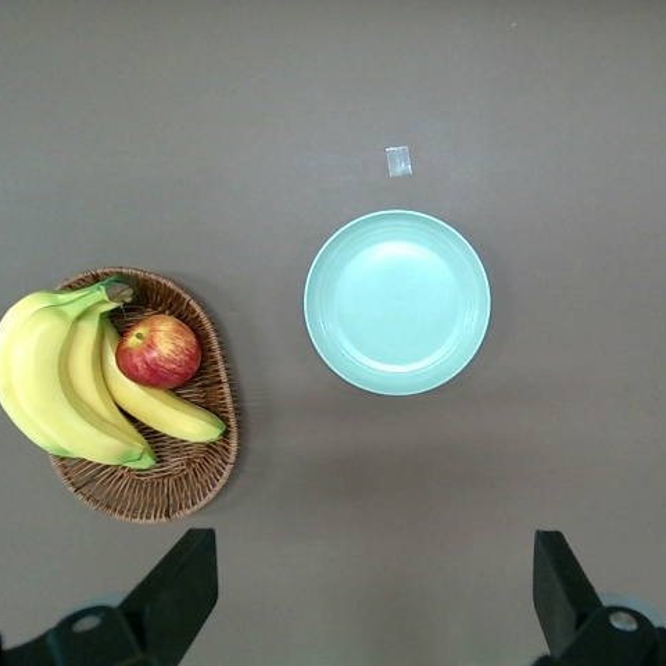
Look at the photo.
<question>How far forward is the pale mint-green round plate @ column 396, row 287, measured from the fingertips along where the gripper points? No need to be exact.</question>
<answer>43 centimeters</answer>
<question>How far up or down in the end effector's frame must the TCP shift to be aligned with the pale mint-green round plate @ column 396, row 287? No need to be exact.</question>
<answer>up by 8 centimeters</answer>
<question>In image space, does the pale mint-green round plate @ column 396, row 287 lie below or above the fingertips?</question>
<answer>above</answer>
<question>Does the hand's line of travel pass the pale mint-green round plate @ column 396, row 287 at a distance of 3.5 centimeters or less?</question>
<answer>no</answer>
